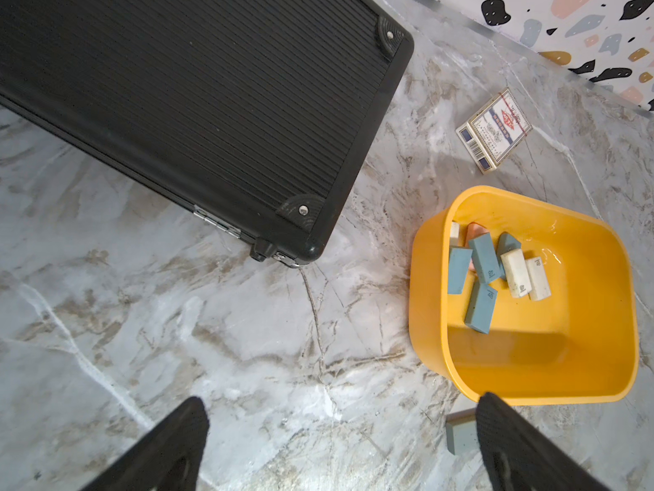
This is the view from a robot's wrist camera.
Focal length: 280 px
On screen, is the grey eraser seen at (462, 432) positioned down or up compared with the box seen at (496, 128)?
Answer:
down
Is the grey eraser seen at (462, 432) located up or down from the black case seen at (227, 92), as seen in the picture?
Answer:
down
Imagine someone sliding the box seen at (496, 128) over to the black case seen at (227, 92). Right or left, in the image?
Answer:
left
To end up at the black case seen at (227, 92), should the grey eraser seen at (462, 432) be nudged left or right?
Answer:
left
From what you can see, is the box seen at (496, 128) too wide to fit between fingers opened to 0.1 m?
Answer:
no
